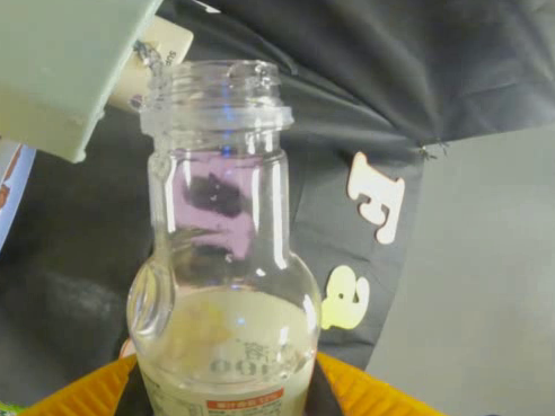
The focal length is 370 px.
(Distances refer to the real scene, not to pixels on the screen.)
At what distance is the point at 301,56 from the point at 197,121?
1.197m

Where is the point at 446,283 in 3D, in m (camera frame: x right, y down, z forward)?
(0.721, 0.361, 1.426)

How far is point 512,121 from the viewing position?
1.278 metres

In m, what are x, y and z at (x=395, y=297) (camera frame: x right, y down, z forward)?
(0.528, 0.446, 1.537)

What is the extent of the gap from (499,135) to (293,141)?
41.52 inches

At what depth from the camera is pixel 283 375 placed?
9.7 centimetres

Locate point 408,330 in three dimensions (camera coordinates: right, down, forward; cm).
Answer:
(57.3, 59.4, 143.4)

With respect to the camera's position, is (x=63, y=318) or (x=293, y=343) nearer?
(x=293, y=343)

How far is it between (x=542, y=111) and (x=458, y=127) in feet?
1.309

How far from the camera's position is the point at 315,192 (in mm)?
1222

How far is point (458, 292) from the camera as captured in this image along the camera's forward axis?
54.13 inches

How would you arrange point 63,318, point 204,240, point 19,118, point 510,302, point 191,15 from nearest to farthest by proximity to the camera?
1. point 19,118
2. point 204,240
3. point 63,318
4. point 191,15
5. point 510,302

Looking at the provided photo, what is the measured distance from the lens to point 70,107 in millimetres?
60

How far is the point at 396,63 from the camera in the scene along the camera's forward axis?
108.8cm

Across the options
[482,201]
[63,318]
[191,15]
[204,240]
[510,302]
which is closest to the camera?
[204,240]

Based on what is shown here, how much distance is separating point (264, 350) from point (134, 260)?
80.6 cm

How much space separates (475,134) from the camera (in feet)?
4.704

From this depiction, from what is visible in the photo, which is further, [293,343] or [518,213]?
[518,213]

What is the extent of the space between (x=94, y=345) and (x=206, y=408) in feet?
2.676

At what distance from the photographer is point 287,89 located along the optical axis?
1197 mm

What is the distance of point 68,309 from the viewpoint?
70.7 centimetres

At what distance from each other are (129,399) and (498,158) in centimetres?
176.9
